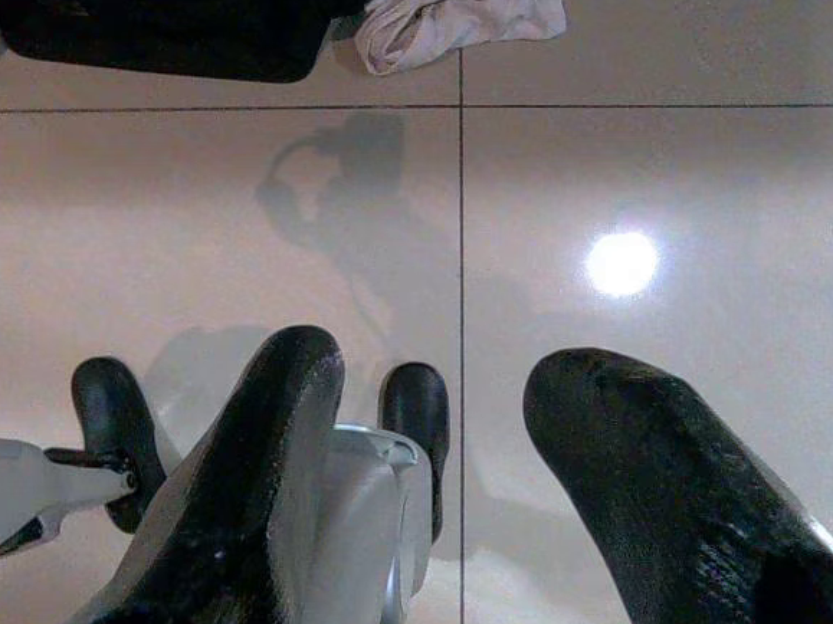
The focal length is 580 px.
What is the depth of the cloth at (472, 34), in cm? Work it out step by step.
Real size ≈ 21.6 cm
Endpoints: (356, 34), (561, 34)
Size in pixels = 561 − 356 = 205 px
Distance from the camera = focal length × real size / size in pixels = 580 × 21.6 / 205 = 61.1 cm
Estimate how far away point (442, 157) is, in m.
0.619
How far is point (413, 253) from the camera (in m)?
0.623
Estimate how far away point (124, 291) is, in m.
0.633
